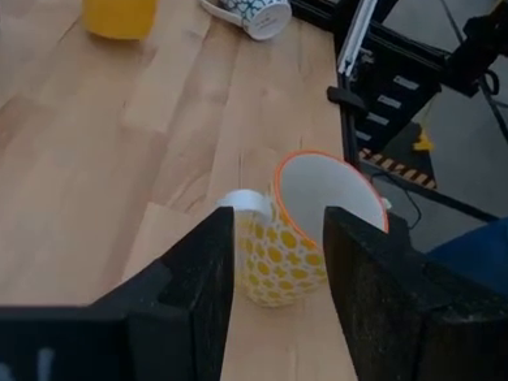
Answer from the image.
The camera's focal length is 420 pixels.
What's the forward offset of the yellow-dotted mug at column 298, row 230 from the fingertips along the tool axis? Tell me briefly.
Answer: The yellow-dotted mug at column 298, row 230: 0.127 metres.
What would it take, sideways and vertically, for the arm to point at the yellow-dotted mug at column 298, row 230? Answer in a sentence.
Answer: Shift it 0.021 metres right and 0.073 metres down.
